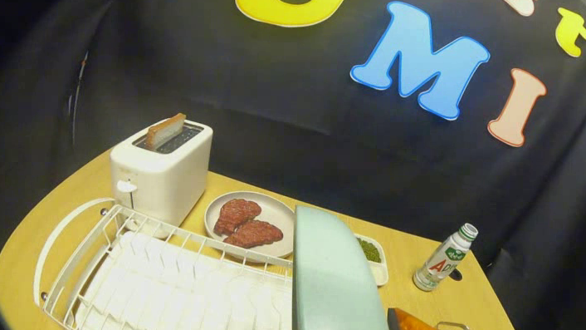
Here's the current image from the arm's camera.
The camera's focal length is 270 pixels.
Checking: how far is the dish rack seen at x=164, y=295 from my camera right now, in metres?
Roughly 0.329 m.
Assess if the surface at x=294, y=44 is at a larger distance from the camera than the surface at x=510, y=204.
No
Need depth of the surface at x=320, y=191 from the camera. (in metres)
Maybe 0.800 m.
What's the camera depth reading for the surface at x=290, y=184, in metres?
Around 0.794 m.
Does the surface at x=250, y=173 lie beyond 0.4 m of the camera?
Yes
